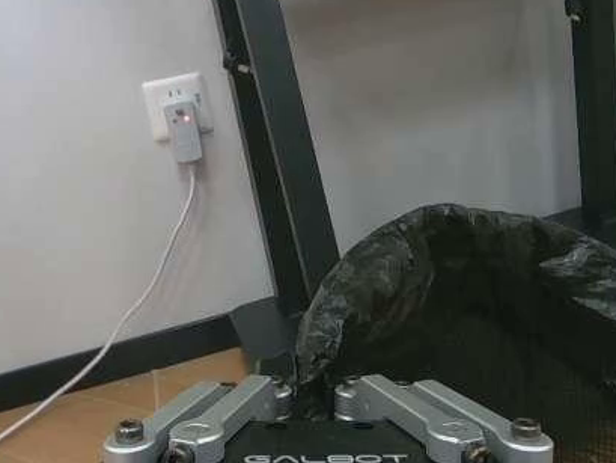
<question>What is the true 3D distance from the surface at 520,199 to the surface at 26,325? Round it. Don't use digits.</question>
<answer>eighty-three centimetres</answer>
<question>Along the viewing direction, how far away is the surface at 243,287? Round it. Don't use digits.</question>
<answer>ninety-four centimetres</answer>
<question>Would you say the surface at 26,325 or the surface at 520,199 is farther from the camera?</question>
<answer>the surface at 520,199</answer>
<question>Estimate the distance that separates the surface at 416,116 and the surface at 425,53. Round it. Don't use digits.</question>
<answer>ten centimetres</answer>
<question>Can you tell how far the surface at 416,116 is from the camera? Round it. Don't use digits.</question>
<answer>ninety-five centimetres</answer>
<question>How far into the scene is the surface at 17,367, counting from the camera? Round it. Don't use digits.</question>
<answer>eighty-eight centimetres</answer>
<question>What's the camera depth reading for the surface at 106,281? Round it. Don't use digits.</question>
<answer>eighty-nine centimetres</answer>
